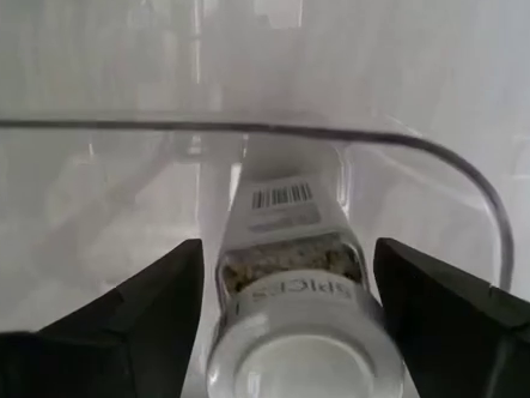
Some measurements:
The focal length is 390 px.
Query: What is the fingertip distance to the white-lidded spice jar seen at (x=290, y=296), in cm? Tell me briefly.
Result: The white-lidded spice jar seen at (x=290, y=296) is located 2.4 centimetres from the end effector's fingertips.
